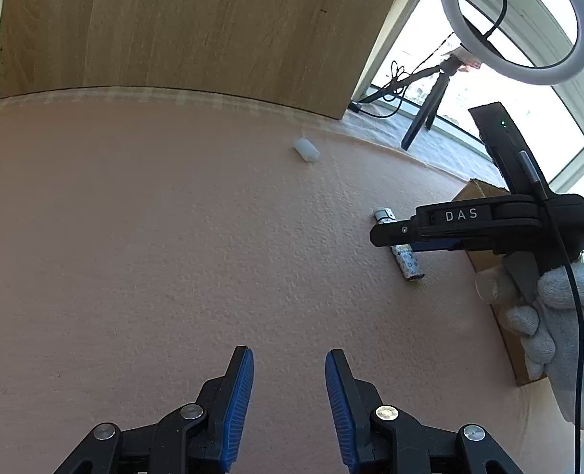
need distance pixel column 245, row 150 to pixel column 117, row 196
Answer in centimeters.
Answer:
About 13.9 cm.
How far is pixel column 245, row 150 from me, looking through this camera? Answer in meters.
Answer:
About 0.299 m.
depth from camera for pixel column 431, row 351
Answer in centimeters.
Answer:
About 22.2 cm.
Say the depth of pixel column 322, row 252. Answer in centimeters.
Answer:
About 24.7 cm.
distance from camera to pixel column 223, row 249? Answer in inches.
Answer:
About 8.5 in.
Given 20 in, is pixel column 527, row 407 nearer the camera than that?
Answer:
Yes.
